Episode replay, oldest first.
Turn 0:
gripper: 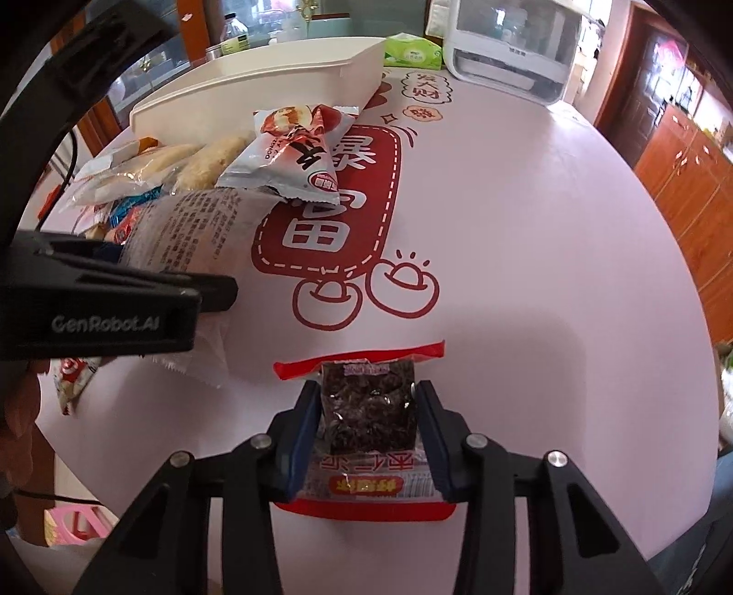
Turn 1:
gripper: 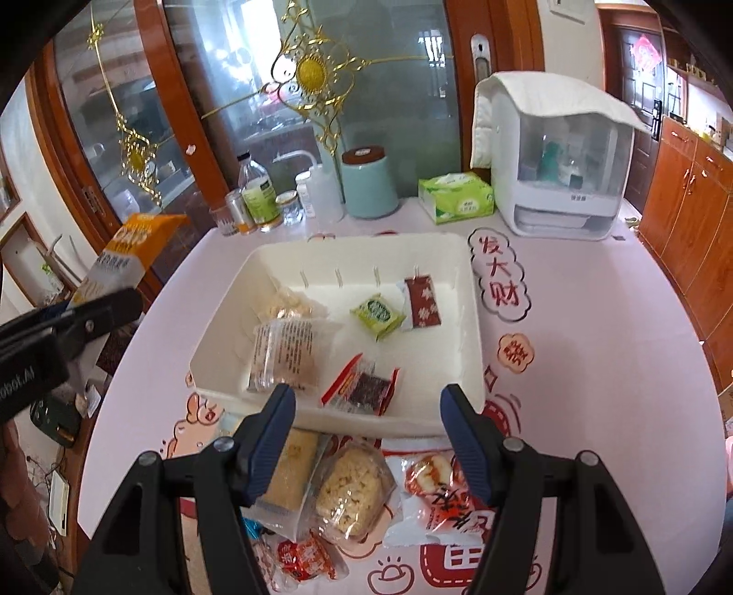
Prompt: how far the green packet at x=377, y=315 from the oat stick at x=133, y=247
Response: About 29.4 cm.

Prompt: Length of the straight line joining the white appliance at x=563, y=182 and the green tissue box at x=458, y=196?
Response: About 20.1 cm.

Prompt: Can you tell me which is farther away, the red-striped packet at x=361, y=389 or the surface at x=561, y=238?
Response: The surface at x=561, y=238.

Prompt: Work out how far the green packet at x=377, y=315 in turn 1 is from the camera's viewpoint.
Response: About 36.6 cm.

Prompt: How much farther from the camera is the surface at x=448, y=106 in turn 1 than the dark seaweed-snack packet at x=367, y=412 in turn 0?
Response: 34.3 cm.

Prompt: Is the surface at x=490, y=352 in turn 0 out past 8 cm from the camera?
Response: Yep.

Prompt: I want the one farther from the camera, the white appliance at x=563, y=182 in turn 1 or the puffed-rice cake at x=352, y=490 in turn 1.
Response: The white appliance.

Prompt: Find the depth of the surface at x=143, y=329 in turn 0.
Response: About 6.1 cm.

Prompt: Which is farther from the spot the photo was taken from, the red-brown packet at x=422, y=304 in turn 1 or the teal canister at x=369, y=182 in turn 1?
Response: The teal canister.

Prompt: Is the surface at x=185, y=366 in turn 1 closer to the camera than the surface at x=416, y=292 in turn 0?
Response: Nope.

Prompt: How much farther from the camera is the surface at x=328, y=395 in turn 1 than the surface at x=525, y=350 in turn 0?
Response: 18.2 cm.

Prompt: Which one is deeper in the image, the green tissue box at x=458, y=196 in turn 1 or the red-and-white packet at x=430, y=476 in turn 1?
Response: The green tissue box.

